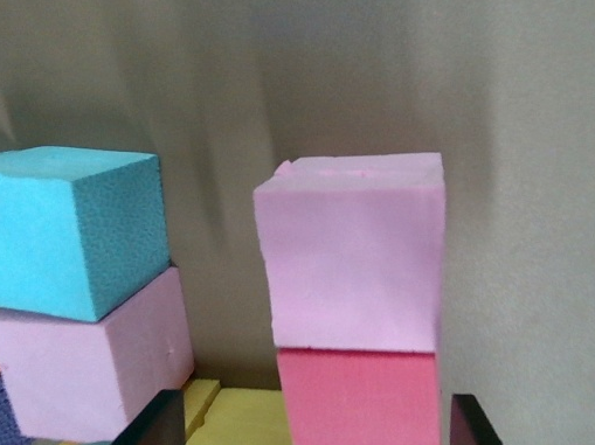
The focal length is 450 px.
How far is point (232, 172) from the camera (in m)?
0.21
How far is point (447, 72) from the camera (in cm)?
17.9
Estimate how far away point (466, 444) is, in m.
0.13
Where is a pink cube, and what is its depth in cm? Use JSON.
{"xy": [362, 409], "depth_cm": 16.8}
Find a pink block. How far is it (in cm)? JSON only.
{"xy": [80, 380], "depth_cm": 19.6}
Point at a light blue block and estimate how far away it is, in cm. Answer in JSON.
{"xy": [69, 231], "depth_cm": 16.9}
